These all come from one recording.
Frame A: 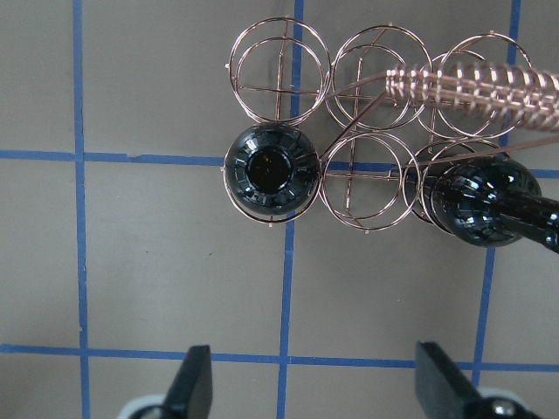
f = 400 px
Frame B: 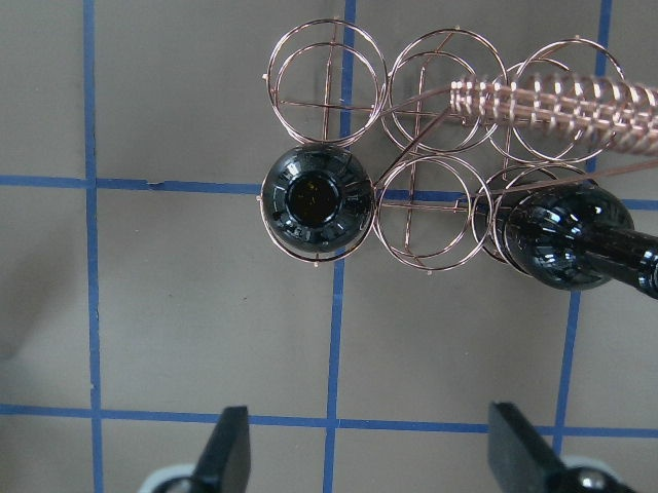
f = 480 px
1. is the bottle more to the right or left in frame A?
right
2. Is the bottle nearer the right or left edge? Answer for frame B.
right
